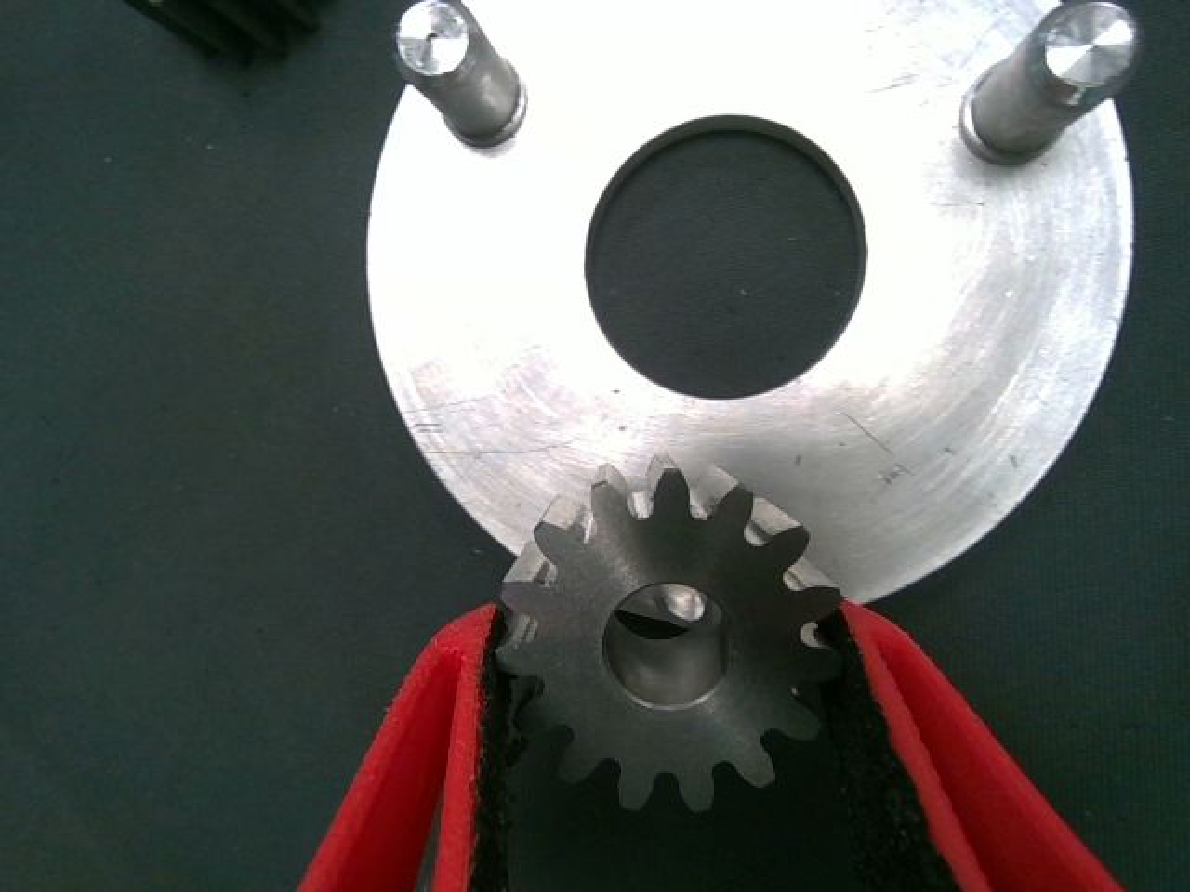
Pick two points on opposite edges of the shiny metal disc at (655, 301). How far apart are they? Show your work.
True span ≈ 13.7 cm
Opposite edges: (372, 301), (1123, 301)
Span in the image = 1123 - 372 = 751 px
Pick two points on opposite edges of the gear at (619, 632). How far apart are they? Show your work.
True span ≈ 3.7 cm
Opposite edges: (509, 629), (817, 638)
Span in the image = √((817 - 509)² + (638 - 629)²) = 308 px
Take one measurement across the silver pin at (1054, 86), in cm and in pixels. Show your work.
True span ≈ 1.4 cm
Opposite edges: (1018, 47), (1082, 116)
Span in the image = √((1082 - 1018)² + (116 - 47)²) = 94 px
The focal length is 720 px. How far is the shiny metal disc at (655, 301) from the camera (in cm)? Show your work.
Distance = focal length · true span / span in the image = 720 · 13.7 / 751 = 13.1 cm
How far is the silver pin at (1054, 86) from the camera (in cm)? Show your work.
Distance = focal length · true span / span in the image = 720 · 1.4 / 94 = 10.7 cm
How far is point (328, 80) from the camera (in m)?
0.15
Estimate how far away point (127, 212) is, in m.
0.15
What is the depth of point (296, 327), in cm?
15.1
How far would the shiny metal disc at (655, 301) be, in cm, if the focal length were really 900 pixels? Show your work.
Distance = focal length · true span / span in the image = 900 · 13.7 / 751 = 16.4 cm
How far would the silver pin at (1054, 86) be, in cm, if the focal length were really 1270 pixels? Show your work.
Distance = focal length · true span / span in the image = 1270 · 1.4 / 94 = 18.9 cm
